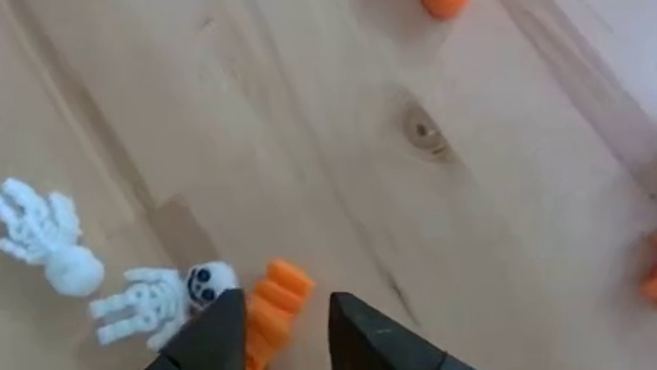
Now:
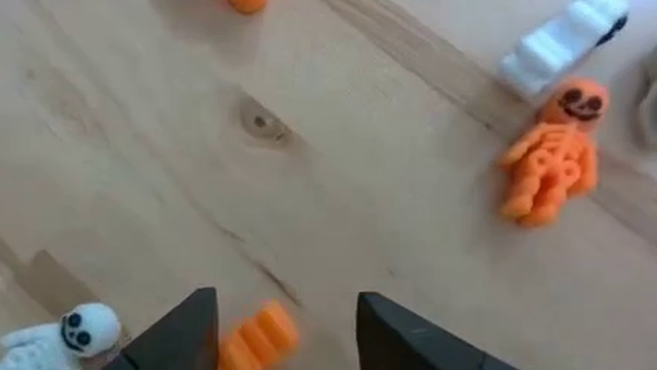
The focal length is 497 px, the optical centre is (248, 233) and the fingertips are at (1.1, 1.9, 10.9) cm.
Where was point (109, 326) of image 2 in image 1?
[231, 288]
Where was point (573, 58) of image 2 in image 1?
out of view
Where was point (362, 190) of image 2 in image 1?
[506, 226]
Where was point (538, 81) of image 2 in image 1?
out of view
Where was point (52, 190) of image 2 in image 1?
[200, 141]
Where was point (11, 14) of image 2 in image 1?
out of view
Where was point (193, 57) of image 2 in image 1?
[371, 47]
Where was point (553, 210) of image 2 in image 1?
out of view
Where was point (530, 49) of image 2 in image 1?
out of view
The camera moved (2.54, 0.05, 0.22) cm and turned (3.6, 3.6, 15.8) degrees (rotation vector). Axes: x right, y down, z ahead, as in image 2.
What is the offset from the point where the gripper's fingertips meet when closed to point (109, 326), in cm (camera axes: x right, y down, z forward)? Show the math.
Match in image 1: (231, 288)
Lens distortion: small
With the camera's turn undone = (231, 288) rotated by (-3.6, -3.6, -15.8) degrees = (220, 327)
Parallax in x = 220 − 109 = 111 px
Pixels from centre = 220 − 248 = -28 px
Depth = (focal length × move right − pixels from centre × move ahead) / parallax = (497 × 2.54 − (-28) × 0.22) / 111 = (1262.38 − (-6.16)) / 111 = 1268.54 / 111 = 11.4 cm
Right of the camera = (x − centre x) × depth / focal length = (109 − 248) × 11.4 / 497 = -3.2 cm
Down from the camera = (y − centre y) × depth / focal length = (326 − 233) × 11.4 / 497 = 2.1 cm
From the fingertips = (right, down, depth) − fingertips = (-3.2, 2.1, 11.4) − (1.1, 1.9, 10.9) = (-4.3, 0.2, 0.5) cm
Would the fingertips close on that exact spot? maybe
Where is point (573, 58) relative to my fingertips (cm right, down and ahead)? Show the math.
Match in image 1: out of view, so can't triangulate
Depth by eye ≈ 10.8 cm
Right of the camera ≈ 7.2 cm
Down from the camera ≈ -3.9 cm
From the fingertips = (right, down, depth) − fingertips = (7.2, -3.9, 10.8) − (1.1, 1.9, 10.9) = (6.1, -5.8, -0.1) cm
Would the fingertips close on that exact spot? no
